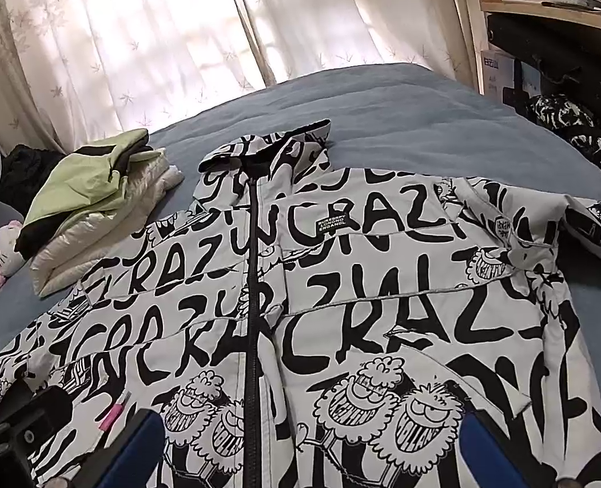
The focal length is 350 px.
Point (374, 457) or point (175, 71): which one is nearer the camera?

point (374, 457)

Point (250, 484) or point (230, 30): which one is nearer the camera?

point (250, 484)

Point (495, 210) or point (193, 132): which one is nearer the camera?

point (495, 210)

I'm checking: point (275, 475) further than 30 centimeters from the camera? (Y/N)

N

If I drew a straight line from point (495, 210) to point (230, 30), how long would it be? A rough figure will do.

129 centimeters

